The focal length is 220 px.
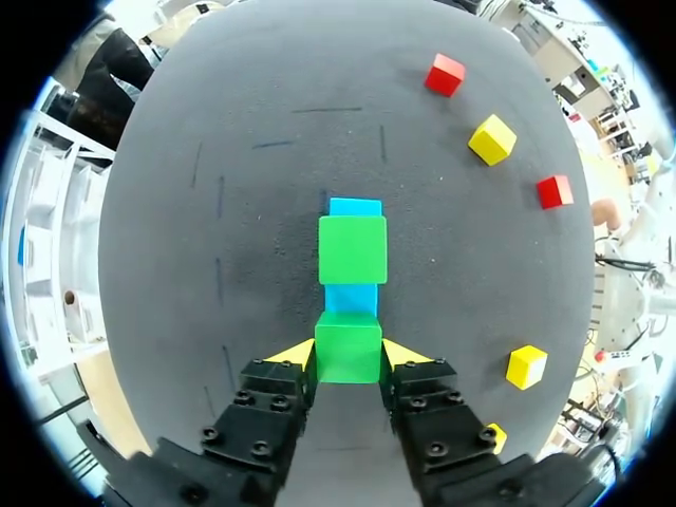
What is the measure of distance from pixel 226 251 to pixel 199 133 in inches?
4.93

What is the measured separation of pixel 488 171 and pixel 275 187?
184 millimetres

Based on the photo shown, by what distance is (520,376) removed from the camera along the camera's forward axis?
136 mm

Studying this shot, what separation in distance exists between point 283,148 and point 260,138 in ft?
0.081

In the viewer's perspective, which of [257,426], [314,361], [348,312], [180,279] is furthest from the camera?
[180,279]

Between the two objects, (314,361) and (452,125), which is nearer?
(314,361)

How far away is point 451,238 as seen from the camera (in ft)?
0.520

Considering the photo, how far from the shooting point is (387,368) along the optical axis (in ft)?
0.278

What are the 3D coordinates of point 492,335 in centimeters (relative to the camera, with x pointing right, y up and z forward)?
(12.8, -6.8, 15.8)

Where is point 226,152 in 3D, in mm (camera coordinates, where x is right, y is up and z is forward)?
(-103, 90, 154)

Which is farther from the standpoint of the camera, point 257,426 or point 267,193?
point 267,193

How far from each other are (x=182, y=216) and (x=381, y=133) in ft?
0.599

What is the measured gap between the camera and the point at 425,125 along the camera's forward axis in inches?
6.33

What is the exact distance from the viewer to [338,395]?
15.3 cm

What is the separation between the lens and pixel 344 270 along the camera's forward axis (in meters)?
0.095

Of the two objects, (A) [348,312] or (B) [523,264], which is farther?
(B) [523,264]

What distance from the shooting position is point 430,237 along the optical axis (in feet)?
0.518

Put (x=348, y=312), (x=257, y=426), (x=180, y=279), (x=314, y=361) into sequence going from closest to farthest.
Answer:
(x=257, y=426), (x=314, y=361), (x=348, y=312), (x=180, y=279)

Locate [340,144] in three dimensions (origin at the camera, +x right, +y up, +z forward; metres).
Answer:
(-0.006, 0.089, 0.157)

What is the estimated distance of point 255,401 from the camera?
0.196 ft

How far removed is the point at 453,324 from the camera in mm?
157

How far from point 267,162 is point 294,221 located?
5.5cm

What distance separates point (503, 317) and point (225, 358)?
242 mm
